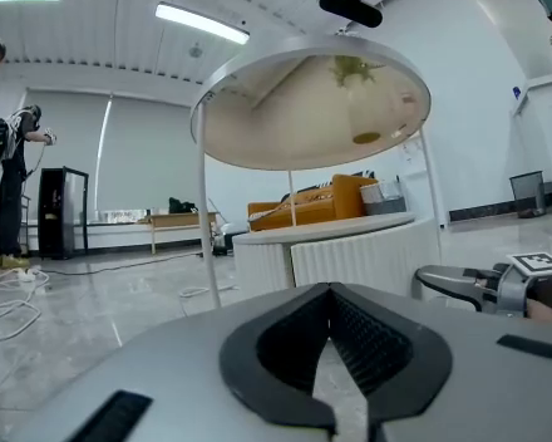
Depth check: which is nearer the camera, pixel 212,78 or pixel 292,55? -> pixel 292,55
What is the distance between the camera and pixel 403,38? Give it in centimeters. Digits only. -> 112.0
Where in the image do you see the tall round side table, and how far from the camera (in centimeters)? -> 314,111, 30.7 centimeters
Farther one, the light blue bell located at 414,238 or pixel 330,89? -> can't see any light blue bell
